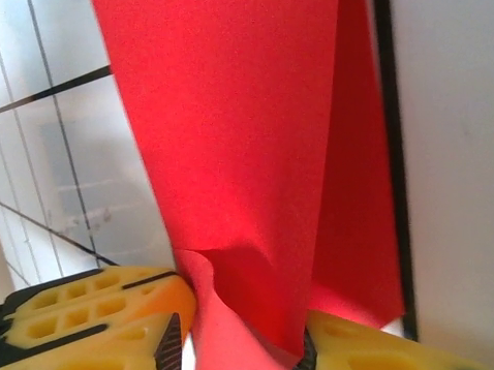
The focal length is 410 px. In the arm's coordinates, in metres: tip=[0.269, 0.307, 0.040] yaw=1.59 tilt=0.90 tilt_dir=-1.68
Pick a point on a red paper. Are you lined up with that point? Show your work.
Red paper: pixel (237, 29)
Spot straight below the gripper: (282, 304)
Offset right in the image ≈ -0.023 m
Offset up in the image ≈ 0.064 m
Image right, in the arm's axes = (cos(yaw), sin(yaw)) = (cos(1.59), sin(1.59)) = (-0.019, 1.000)
Image up, in the arm's axes = (-sin(yaw), cos(yaw)) = (-1.000, -0.019)
Move = offset right × image right + offset up × image up = -0.023 × (-0.019, 1.000) + 0.064 × (-1.000, -0.019) = (-0.064, -0.024) m
Goal = tip + move = (0.269, 0.307) + (-0.064, -0.024) = (0.205, 0.283) m
Length of the move = √((-0.064)² + (-0.024)²) = 0.068 m
Lined up (within 0.02 m)? 0.068 ≥ 0.02, so no
